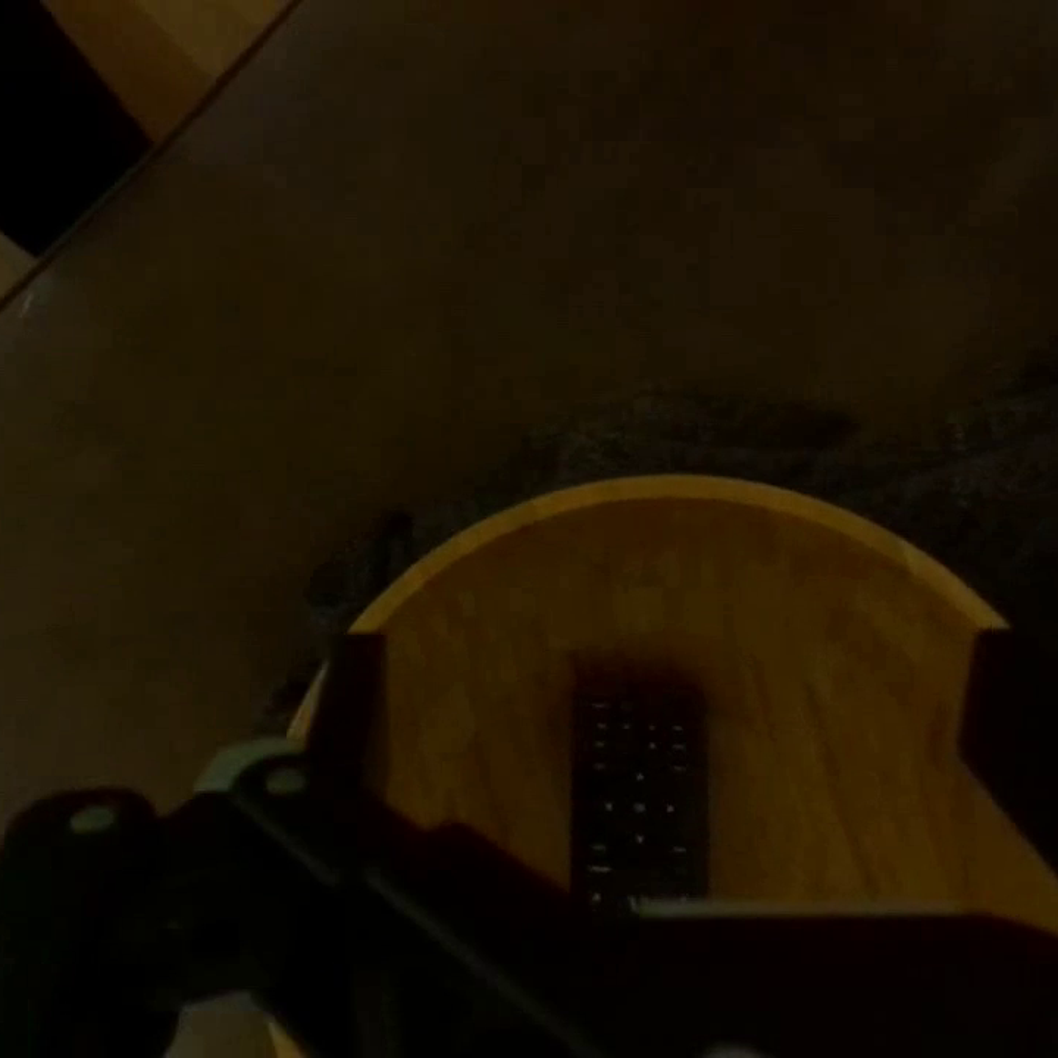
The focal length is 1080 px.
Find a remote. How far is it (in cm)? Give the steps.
Location: (639, 778)
Opposite edges: (572, 790), (709, 790)
Apparent size = 709 − 572 = 137 px
Physical size ≈ 5.5 cm
Distance from the camera = focal length × physical size ÷ apparent size = 1080 × 5.5 ÷ 137 = 43.4 cm
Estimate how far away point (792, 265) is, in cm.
56.2
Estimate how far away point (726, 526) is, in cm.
37.1
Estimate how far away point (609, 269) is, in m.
0.567
